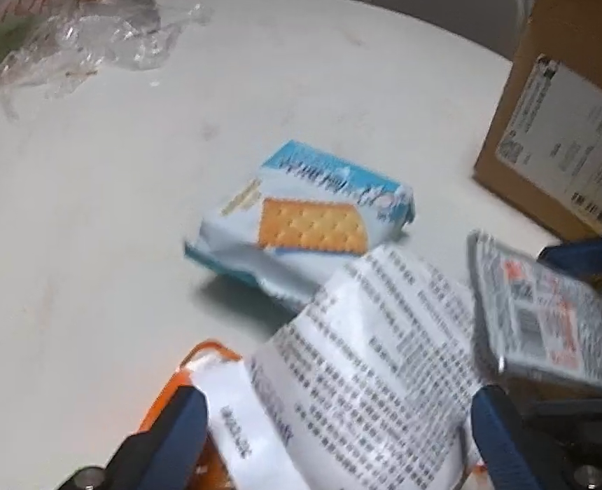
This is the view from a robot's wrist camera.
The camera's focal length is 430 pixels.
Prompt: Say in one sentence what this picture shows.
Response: Several packaged snacks and a cardboard box are on a white table, seen from just behind a gripper.

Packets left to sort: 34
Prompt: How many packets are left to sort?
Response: 34 packets

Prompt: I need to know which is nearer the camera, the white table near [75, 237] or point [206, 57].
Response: the white table near [75, 237]

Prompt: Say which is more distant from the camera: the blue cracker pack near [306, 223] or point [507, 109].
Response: point [507, 109]

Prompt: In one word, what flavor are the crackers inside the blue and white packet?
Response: Unknown

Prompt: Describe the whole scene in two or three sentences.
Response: A white table holds a blue and white packet with a cracker pictured on it, and a cardboard box with a white label stands at the right. In front, near the dark gripper fingers, is a wrapper covered in printed text with some orange on it, and a silvery packet is beside it. Clear crinkled plastic lies at the far left.

